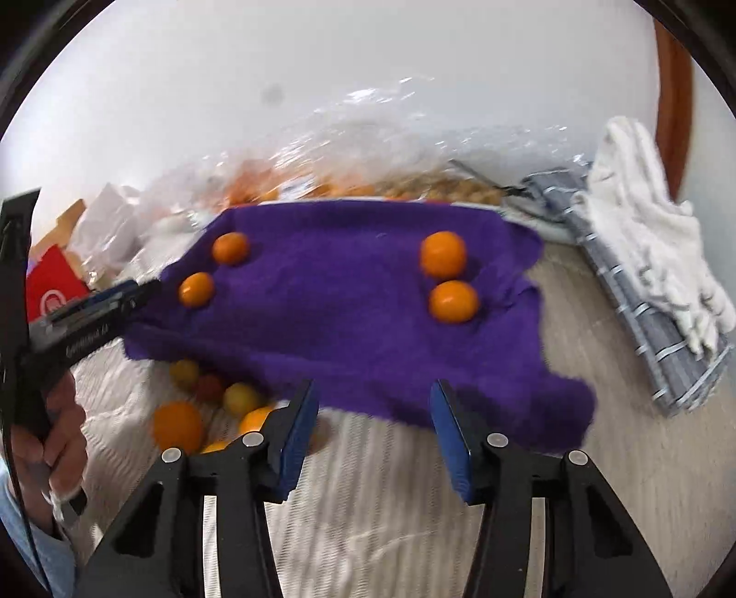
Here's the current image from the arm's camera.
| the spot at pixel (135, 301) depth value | 0.150 m |
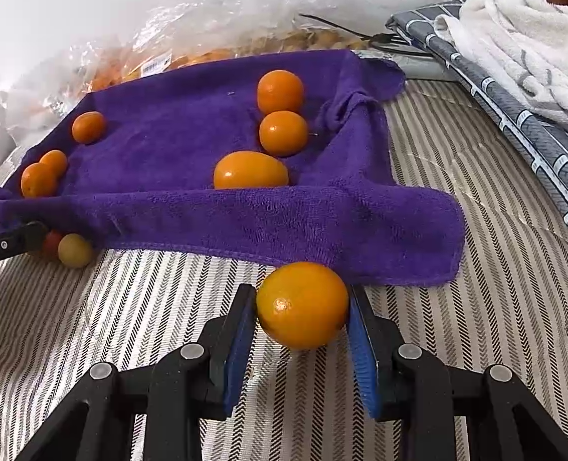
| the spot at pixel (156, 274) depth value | 0.165 m |
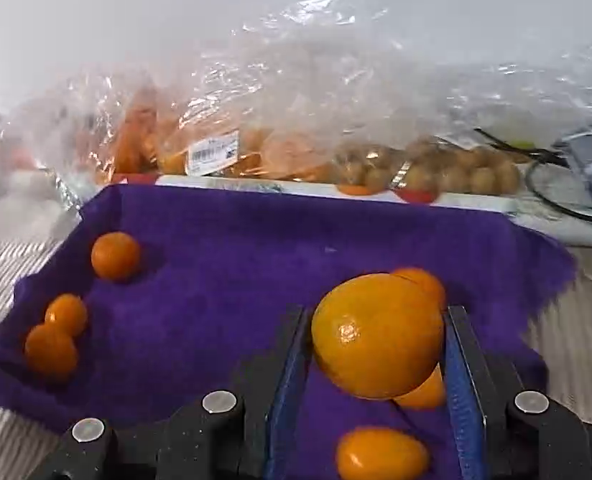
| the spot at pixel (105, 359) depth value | 0.275 m |
